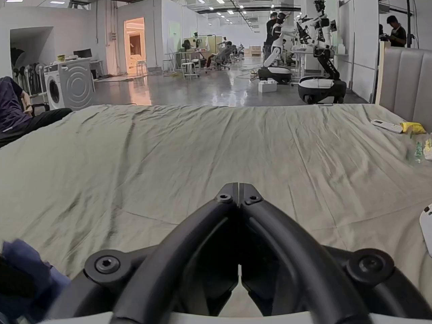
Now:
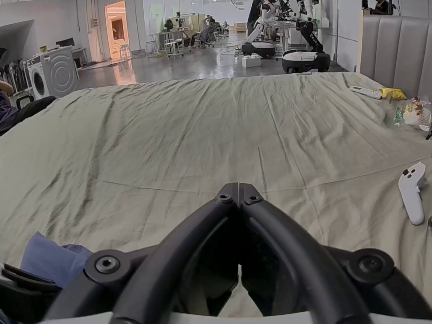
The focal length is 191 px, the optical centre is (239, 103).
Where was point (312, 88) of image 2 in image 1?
[335, 122]
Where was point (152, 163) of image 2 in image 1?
[182, 198]
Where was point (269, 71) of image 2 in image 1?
[285, 98]
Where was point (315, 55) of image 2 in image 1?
[332, 82]
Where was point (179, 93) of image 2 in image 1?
[202, 120]
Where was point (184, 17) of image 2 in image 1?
[202, 38]
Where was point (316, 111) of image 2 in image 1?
[341, 147]
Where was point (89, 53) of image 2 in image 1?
[105, 66]
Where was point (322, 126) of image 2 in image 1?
[348, 163]
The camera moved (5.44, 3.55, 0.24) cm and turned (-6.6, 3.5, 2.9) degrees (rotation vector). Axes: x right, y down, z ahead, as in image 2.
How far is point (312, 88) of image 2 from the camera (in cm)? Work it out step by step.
Same point in image 1: (335, 122)
Lens distortion: too large to triangulate
Estimated depth ≈ 79.1 cm
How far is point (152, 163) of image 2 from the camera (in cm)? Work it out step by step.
Same point in image 1: (182, 198)
Lens distortion: too large to triangulate
Estimated depth ≈ 39.5 cm
